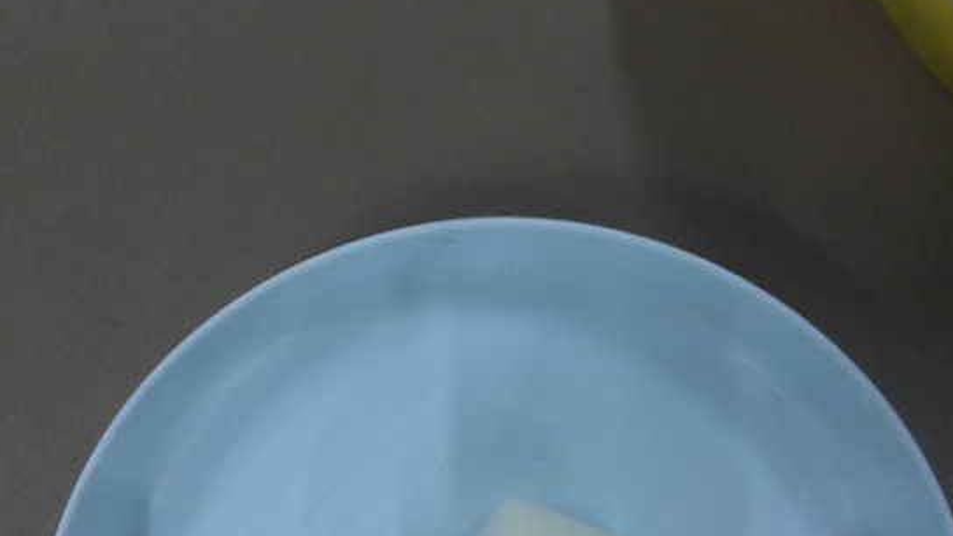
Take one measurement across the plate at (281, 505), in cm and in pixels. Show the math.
Real size ≈ 16.0 cm
Edge pixels: (81, 478), (932, 478)
Size in the image = 932 - 81 = 851 px
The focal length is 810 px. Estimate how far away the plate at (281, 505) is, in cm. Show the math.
Distance from the camera = focal length · real size / size in the image = 810 · 16.0 / 851 = 15.2 cm
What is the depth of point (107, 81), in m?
0.17
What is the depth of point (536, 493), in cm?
16.9
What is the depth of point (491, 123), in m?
0.17
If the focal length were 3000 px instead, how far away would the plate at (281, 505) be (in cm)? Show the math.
Distance from the camera = focal length · real size / size in the image = 3000 · 16.0 / 851 = 56.4 cm
